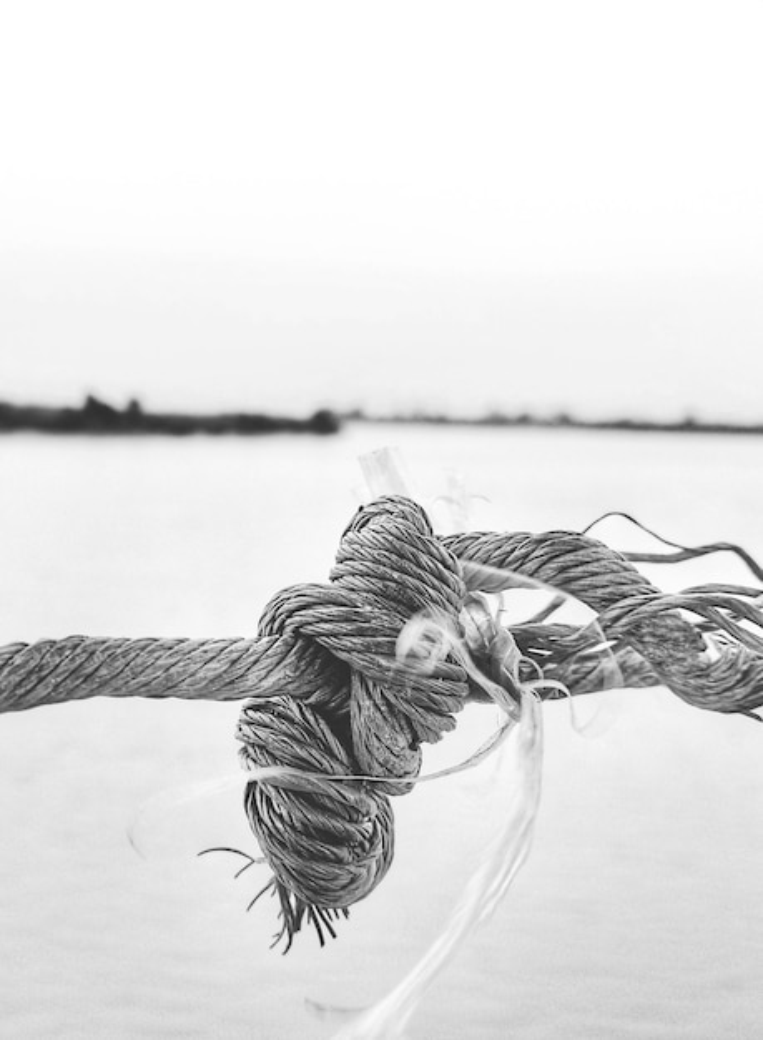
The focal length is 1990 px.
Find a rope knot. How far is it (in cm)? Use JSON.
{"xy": [349, 710], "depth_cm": 48.8}
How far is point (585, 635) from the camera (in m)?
0.49
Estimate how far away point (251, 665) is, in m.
0.48
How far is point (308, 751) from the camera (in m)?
0.48
